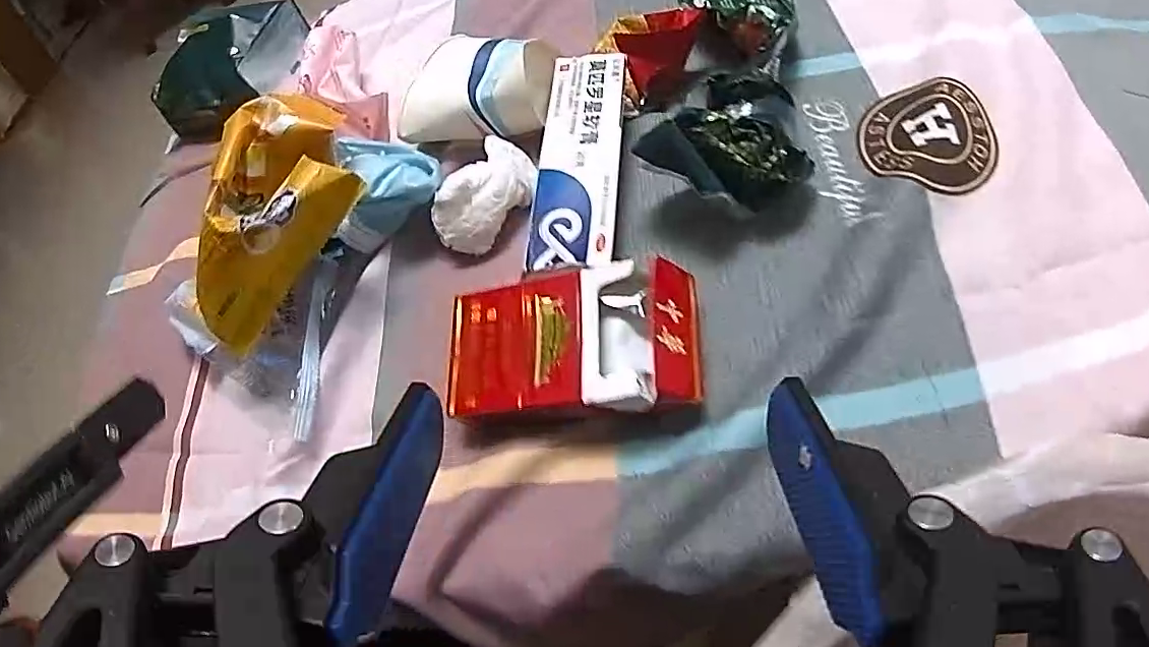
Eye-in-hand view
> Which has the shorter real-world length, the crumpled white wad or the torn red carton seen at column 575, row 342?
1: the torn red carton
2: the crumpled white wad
2
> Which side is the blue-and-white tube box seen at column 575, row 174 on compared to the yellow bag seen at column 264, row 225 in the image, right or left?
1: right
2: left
1
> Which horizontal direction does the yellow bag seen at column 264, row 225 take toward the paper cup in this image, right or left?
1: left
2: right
2
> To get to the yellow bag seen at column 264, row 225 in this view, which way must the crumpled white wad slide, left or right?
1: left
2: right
1
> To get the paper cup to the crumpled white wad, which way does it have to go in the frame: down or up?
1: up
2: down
2
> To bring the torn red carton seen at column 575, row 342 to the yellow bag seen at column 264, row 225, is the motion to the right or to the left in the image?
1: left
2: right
1
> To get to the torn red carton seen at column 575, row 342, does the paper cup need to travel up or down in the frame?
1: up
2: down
2
